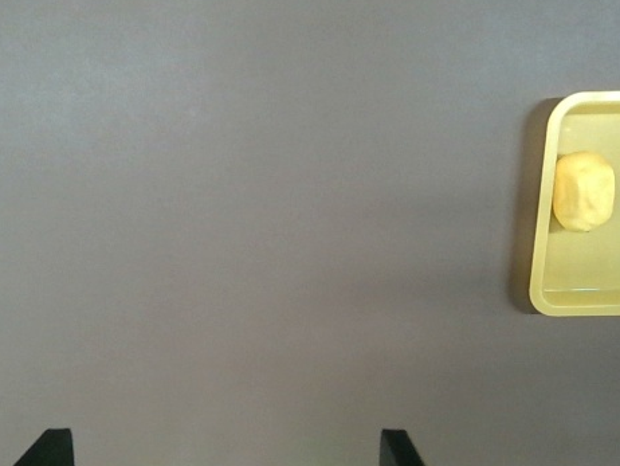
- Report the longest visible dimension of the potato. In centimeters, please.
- roughly 9.1 centimeters
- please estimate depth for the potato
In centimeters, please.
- roughly 57.6 centimeters
